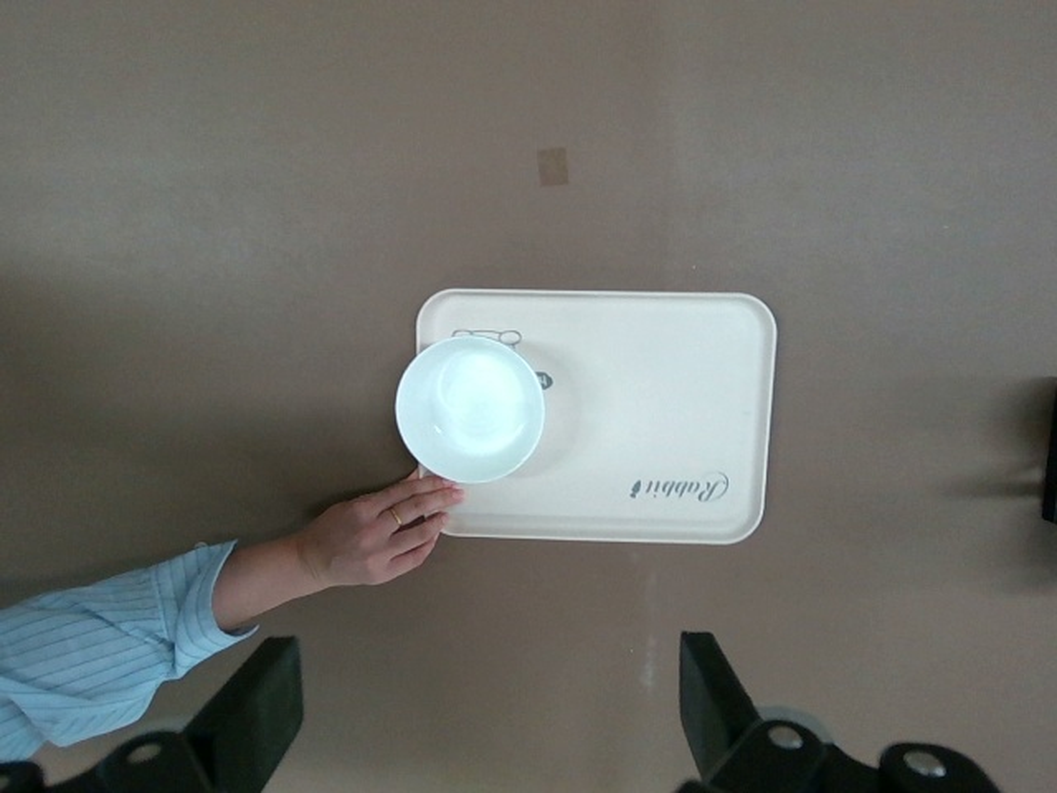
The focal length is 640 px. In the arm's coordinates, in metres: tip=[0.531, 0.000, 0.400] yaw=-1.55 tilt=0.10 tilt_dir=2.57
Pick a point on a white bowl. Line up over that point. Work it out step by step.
White bowl: at (468, 395)
Where the gripper would land: (546, 403)
Offset right in the picture ≈ -0.067 m
Offset up in the picture ≈ 0.003 m
Picture right, in the arm's axes = (cos(yaw), sin(yaw)) = (cos(-1.55), sin(-1.55)) = (0.021, -1.000)
Picture up, in the arm's axes = (-sin(yaw), cos(yaw)) = (1.000, 0.021)
Move = offset right · picture right + offset up · picture up = -0.067 · (0.021, -1.000) + 0.003 · (1.000, 0.021) = (0.002, 0.067) m
Target = tip + move = (0.531, 0.000) + (0.002, 0.067) = (0.533, 0.067) m
Distance to move = √(0.002² + 0.067²) = 0.067 m
Lined up already (within 0.02 m)? 0.067 ≥ 0.02, so no
